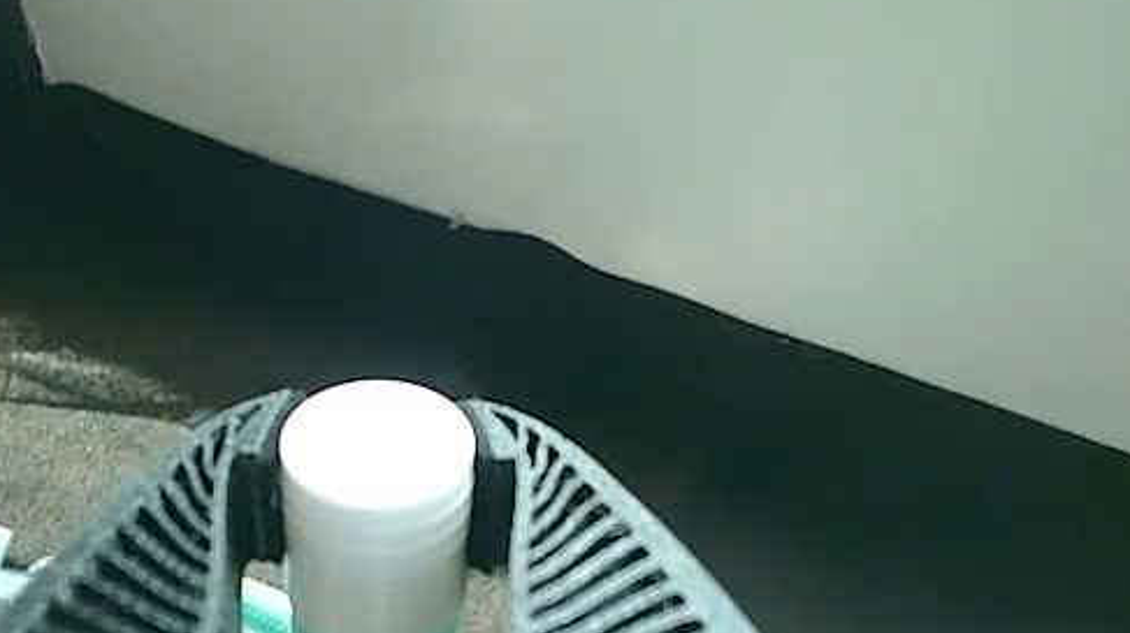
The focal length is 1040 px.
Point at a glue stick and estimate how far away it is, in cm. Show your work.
Location: (374, 453)
Edges: (293, 599), (460, 599)
Size in the image = 460 - 293 = 167 px
True size: about 2.0 cm
Depth = focal length * true size / size in the image = 1040 * 2.0 / 167 = 12.5 cm
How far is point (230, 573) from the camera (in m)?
0.10
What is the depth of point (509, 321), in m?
0.50
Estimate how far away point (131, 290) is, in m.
0.54
